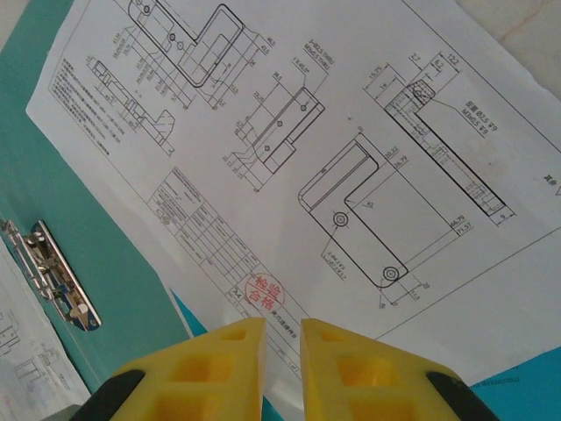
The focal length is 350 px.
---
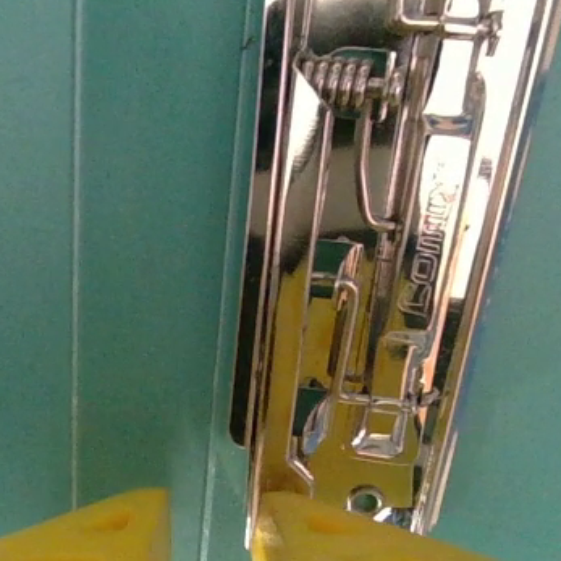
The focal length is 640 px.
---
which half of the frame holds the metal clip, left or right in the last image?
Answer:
right
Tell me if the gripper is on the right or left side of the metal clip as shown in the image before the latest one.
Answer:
right
